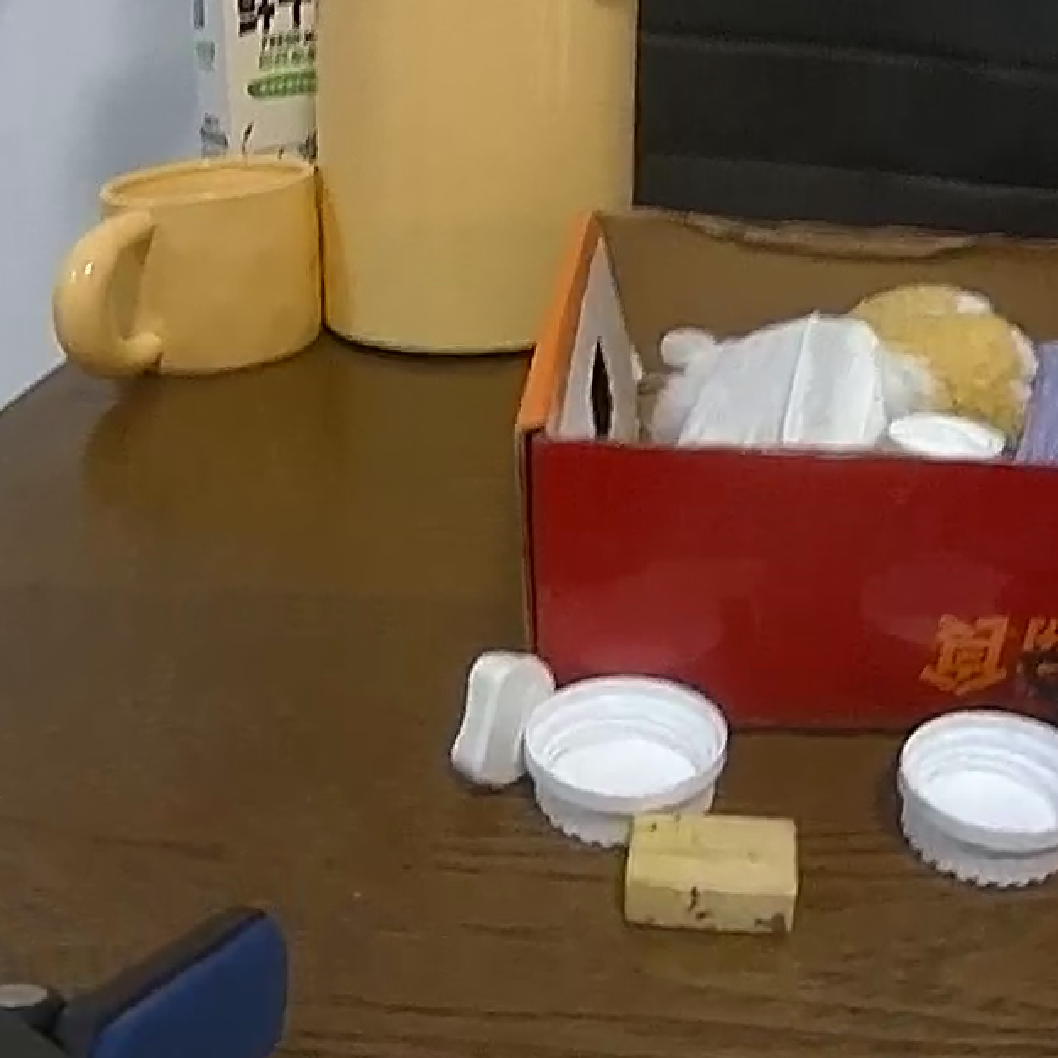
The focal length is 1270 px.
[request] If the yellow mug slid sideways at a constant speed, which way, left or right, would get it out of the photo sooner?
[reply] left
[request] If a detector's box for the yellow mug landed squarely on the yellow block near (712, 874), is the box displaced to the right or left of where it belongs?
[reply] right
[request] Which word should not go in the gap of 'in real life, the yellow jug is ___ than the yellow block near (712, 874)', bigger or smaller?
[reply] smaller
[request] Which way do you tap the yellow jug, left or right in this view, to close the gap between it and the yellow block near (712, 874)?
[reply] right
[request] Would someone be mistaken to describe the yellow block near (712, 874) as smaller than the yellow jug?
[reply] no
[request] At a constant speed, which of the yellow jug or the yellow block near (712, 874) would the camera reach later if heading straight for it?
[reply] the yellow jug
